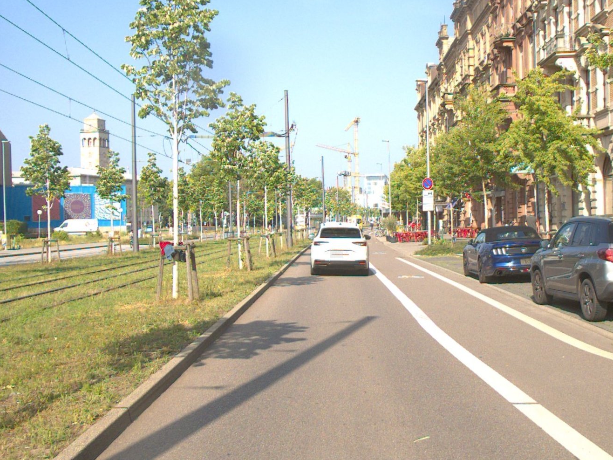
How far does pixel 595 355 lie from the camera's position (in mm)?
8868

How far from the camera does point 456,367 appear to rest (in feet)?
27.1

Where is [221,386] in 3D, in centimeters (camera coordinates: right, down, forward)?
(-81, 142, 722)

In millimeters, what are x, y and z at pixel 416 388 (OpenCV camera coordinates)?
(1042, 1434, 7107)

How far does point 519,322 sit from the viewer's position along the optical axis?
11.6 m

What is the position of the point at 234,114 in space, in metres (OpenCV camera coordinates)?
(-2.33, -3.53, 24.37)

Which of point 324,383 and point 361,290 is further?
point 361,290

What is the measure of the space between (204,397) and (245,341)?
2.95 m

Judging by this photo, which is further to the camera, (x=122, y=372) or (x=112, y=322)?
(x=112, y=322)

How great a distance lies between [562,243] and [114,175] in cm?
3488

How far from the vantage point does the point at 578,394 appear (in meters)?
6.87

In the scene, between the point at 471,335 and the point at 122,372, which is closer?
the point at 122,372

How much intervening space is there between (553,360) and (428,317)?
375cm

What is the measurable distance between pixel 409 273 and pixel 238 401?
51.6ft

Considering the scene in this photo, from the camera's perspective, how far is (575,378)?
24.8ft

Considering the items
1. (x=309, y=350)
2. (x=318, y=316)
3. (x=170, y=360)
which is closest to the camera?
(x=170, y=360)

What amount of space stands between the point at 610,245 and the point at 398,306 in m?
3.98

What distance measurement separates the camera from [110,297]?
15844 millimetres

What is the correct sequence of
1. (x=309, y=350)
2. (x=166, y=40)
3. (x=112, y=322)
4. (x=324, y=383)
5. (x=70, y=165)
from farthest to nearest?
(x=70, y=165) → (x=166, y=40) → (x=112, y=322) → (x=309, y=350) → (x=324, y=383)

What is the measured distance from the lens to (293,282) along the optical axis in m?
18.7

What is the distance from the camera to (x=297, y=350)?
921 cm

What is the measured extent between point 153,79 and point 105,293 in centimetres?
481

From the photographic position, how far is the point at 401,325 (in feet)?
38.0
